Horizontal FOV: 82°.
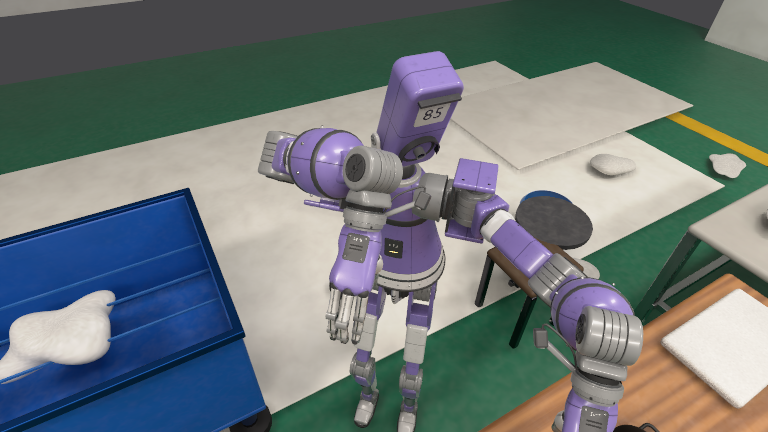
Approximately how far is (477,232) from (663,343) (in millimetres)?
861

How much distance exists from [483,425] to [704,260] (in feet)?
6.256

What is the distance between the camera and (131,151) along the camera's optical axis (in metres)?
3.550

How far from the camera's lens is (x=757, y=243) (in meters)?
1.860

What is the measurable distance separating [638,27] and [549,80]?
2.617 meters

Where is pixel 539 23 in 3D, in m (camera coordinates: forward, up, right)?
(6.187, 2.713, 2.192)

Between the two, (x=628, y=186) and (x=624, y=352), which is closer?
(x=624, y=352)

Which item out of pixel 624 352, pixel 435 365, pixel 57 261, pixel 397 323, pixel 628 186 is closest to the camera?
pixel 624 352

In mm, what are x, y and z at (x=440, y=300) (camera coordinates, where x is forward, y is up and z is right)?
(2497, -481, 321)

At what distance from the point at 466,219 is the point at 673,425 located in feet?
2.847

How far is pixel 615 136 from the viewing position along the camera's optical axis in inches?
153.15

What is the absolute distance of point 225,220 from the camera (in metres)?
2.959

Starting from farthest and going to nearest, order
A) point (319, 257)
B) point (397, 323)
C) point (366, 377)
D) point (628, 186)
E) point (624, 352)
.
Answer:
1. point (628, 186)
2. point (319, 257)
3. point (397, 323)
4. point (366, 377)
5. point (624, 352)

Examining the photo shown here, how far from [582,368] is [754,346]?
125.1 centimetres

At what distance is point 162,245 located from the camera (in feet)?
6.773

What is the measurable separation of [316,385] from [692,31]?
273.31 inches

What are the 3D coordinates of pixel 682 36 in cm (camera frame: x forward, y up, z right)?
(591.5, 241.9, 402.2)

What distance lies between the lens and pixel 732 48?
557.8 centimetres

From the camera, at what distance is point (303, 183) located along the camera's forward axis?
0.706m

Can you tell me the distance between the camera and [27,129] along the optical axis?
3.799 m

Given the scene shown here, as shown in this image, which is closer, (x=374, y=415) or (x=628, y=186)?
(x=374, y=415)

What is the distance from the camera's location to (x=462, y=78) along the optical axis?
4.725 meters

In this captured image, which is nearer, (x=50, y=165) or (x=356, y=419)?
(x=356, y=419)
